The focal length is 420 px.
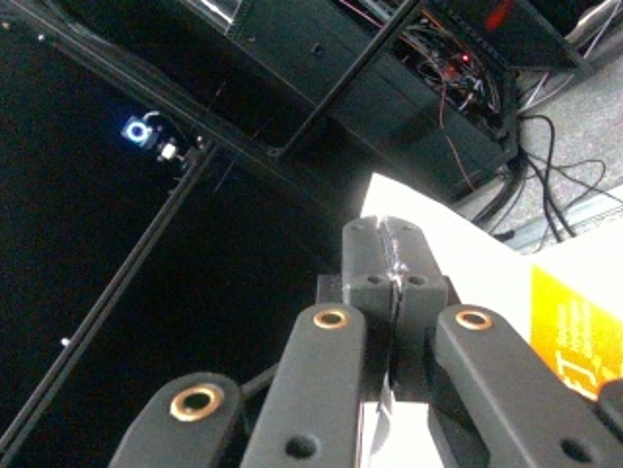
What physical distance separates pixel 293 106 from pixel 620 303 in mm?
1242

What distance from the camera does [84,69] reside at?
126.8 cm

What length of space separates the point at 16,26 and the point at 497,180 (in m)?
1.591

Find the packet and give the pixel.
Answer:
(565, 322)

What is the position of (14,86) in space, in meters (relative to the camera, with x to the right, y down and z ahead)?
(-0.776, -0.386, 1.148)

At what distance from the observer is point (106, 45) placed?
3.792 ft

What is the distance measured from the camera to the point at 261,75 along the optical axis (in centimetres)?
138.6

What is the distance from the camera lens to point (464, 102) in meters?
1.499

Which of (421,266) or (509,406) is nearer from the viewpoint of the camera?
(509,406)

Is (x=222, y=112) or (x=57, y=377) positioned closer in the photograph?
(x=57, y=377)

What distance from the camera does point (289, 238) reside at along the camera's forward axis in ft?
4.732

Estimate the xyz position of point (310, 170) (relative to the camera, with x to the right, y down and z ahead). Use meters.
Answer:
(-0.001, -0.218, 1.461)

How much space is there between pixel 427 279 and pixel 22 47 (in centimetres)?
146.4

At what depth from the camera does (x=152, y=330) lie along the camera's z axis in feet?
3.652

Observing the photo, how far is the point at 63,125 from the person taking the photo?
1.186 metres

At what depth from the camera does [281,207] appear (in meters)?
1.450

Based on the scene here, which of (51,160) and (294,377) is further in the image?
(51,160)

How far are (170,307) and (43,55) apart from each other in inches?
30.94
